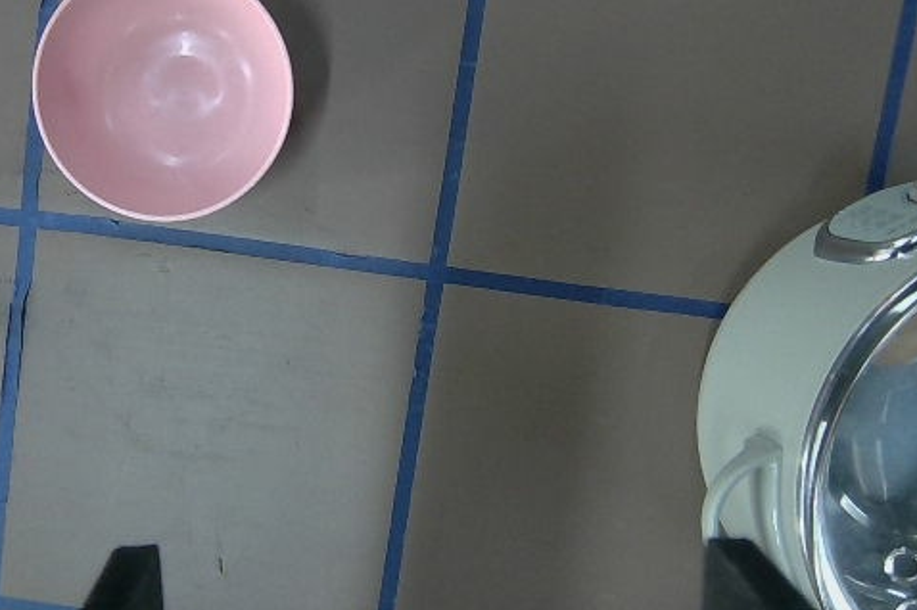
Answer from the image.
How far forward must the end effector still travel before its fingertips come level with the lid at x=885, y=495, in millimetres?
303
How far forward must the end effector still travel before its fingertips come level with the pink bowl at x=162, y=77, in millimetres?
357
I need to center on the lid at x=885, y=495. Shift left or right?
right
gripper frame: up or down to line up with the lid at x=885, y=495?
down
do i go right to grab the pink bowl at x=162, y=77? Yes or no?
no
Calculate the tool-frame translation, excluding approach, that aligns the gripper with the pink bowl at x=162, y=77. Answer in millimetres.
left 123, then up 115
